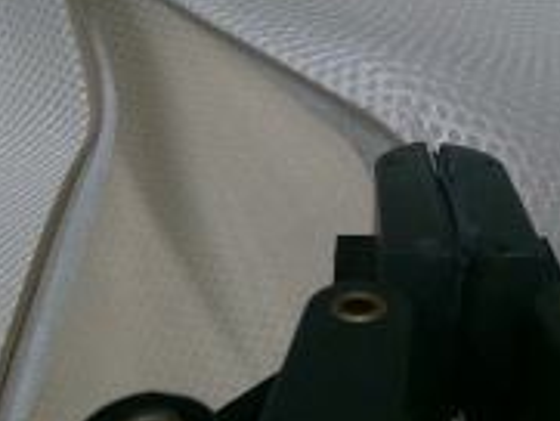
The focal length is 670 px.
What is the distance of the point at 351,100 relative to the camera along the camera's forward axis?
17.2 centimetres

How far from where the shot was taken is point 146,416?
0.213ft

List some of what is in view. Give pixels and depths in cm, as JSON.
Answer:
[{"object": "zipper", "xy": [81, 193], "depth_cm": 22.2}]

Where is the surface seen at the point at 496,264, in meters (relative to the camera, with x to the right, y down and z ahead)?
(0.026, 0.006, 0.078)

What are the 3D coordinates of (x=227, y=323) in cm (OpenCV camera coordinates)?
(-1.5, 3.4, 21.4)

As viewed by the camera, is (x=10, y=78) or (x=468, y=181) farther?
(x=10, y=78)

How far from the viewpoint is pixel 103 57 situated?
0.765ft

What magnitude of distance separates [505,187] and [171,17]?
0.558 ft

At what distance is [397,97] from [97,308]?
0.119 metres

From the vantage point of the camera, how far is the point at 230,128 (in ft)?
0.756

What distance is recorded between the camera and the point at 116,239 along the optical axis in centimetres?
22.9

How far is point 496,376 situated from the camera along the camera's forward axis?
81mm

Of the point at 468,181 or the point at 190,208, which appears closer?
the point at 468,181

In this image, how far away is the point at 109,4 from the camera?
23.4cm

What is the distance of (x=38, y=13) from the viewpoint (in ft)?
0.724

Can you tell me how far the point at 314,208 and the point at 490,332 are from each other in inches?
5.46

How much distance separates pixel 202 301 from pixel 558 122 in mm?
121
